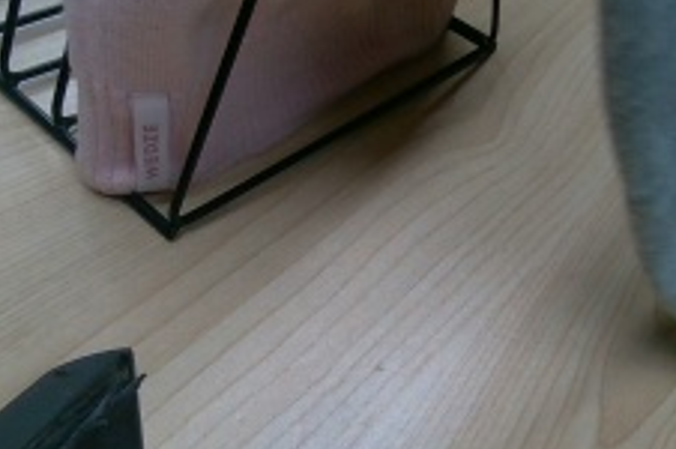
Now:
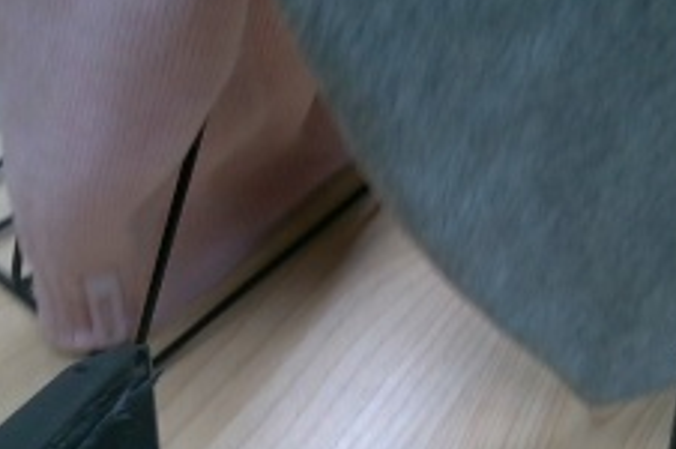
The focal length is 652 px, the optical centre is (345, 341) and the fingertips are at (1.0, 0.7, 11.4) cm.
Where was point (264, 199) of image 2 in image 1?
[343, 58]
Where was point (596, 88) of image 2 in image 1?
out of view
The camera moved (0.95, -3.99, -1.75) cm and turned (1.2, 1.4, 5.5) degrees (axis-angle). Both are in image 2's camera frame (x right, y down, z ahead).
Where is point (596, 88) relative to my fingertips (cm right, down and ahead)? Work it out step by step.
In image 1: out of view, so can't triangulate
Estimated depth: about 14.4 cm
Right of the camera = (x - centre x) * depth / focal length = (596 - 345) * 14.4 / 652 = 5.5 cm
Down from the camera = (y - centre y) * depth / focal length = (88 - 341) * 14.4 / 652 = -5.6 cm
Offset = (right, down, depth) - fingertips = (5.5, -5.6, 14.4) - (1.0, 0.7, 11.4) = (4.5, -6.3, 3.0) cm
Between the fingers? no
